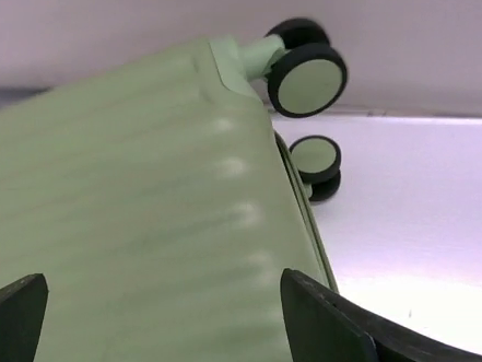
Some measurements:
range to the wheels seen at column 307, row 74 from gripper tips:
248 mm.
